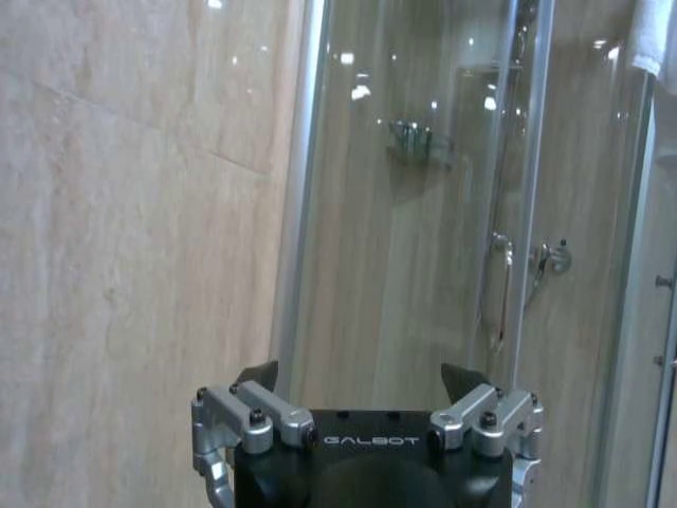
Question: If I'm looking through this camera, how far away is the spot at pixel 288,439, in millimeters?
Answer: 117 millimeters

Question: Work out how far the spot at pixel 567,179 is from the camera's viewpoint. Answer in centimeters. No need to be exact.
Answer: 129 centimeters

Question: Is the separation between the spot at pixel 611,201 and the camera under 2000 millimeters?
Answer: yes

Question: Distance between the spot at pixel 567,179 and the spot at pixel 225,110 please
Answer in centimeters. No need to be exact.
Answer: 127 centimeters

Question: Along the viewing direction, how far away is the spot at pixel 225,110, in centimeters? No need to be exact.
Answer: 53 centimeters

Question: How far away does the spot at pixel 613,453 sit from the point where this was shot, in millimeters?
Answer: 1125 millimeters

